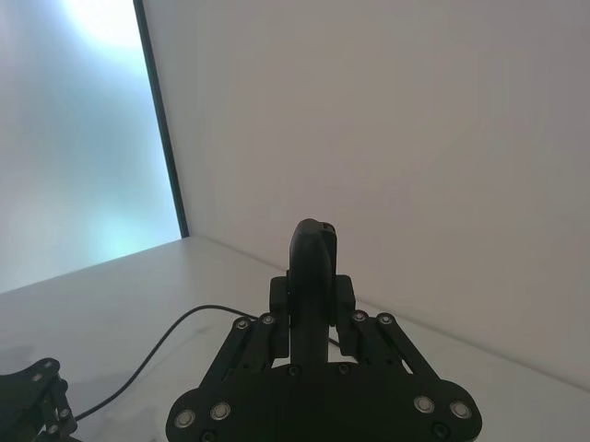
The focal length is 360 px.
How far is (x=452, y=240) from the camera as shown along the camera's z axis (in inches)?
16.44

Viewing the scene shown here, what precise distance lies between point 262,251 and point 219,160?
0.22 meters

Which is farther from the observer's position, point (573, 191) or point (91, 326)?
point (91, 326)

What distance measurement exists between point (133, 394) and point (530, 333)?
1.467ft

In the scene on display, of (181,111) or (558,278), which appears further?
(181,111)

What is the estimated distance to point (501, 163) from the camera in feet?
1.15

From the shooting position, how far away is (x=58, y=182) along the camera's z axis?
0.80 m

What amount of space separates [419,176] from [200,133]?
54.7 cm

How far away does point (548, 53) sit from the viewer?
299 millimetres

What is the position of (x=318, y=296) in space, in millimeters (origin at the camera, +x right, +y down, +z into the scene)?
(9, 32, 156)

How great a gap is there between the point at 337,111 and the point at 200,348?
1.219 ft

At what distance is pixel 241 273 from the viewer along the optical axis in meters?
0.71

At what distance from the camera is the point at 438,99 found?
379 mm

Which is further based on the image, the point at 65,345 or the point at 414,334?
the point at 65,345

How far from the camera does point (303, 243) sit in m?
0.15

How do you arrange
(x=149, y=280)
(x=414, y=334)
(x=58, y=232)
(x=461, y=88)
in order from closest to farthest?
(x=461, y=88), (x=414, y=334), (x=149, y=280), (x=58, y=232)

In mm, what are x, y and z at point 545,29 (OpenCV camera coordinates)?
(205, -159, 297)

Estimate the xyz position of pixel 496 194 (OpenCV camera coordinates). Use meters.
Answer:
(0.202, -0.027, 0.363)

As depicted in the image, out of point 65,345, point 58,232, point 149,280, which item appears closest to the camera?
point 65,345

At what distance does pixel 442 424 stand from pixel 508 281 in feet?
1.12

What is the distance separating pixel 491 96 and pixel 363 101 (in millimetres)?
156

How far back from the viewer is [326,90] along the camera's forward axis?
0.50 meters

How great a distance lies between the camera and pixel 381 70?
423 millimetres
